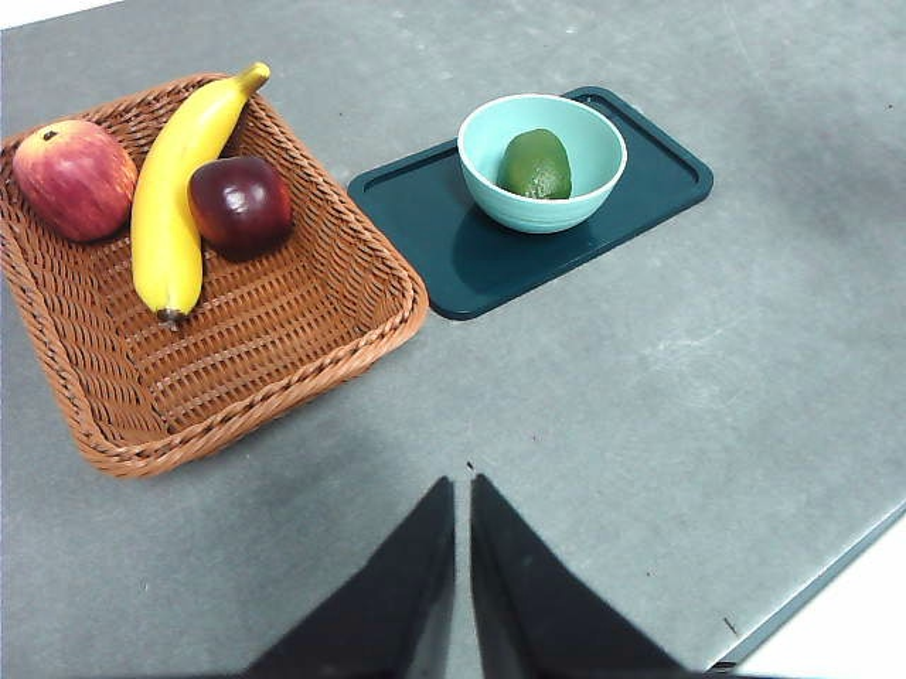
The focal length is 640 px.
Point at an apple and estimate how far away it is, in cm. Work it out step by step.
Location: (72, 176)
Endpoints: (35, 210), (121, 146)
Apparent span = sqrt((121 - 35)^2 + (210 - 146)^2) = 107 px
Real span ≈ 6.7 cm
Distance = focal length * real span / apparent span = 640 * 6.7 / 107 = 40.1 cm
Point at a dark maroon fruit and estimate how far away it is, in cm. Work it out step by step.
Location: (242, 202)
Endpoints: (224, 159), (260, 254)
Apparent span = sqrt((260 - 224)^2 + (254 - 159)^2) = 102 px
Real span ≈ 6.3 cm
Distance = focal length * real span / apparent span = 640 * 6.3 / 102 = 39.5 cm
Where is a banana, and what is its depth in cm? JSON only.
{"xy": [177, 191], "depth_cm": 42.5}
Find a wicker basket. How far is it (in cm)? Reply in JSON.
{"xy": [305, 303], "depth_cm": 43.0}
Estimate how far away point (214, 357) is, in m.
0.402
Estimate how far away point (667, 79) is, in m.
0.616
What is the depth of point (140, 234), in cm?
40.8
